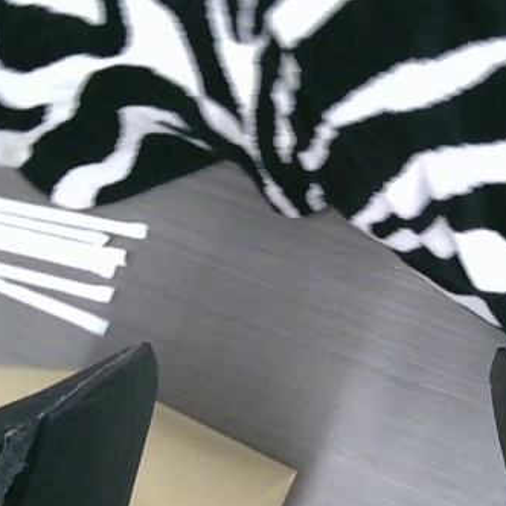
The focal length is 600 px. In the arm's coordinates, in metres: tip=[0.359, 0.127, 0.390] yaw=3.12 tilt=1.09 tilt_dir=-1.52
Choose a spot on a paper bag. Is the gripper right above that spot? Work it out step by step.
Paper bag: at (209, 496)
Where the gripper would land: (391, 400)
Error right in the picture ≈ -0.104 m
Error up in the picture ≈ -0.062 m
Picture right, in the arm's axes = (cos(yaw), sin(yaw)) = (cos(3.12), sin(3.12)) = (-1.000, 0.022)
Picture up, in the arm's axes = (-sin(yaw), cos(yaw)) = (-0.022, -1.000)
Move = error right × picture right + error up × picture up = -0.104 × (-1.000, 0.022) + (-0.062) × (-0.022, -1.000) = (0.105, 0.060) m
New position = tip + move = (0.359, 0.127) + (0.105, 0.060) = (0.464, 0.187) m
Distance to move = √(0.105² + 0.060²) = 0.121 m
Lined up (within 0.02 m)? 0.121 ≥ 0.02, so no
